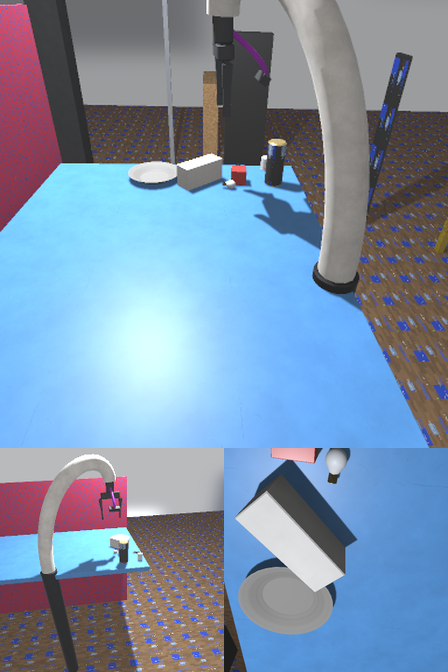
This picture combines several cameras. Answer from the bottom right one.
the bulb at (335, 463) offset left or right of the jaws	Left by 1 centimetre
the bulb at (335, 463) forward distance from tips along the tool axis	21 centimetres
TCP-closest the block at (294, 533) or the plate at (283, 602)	The block
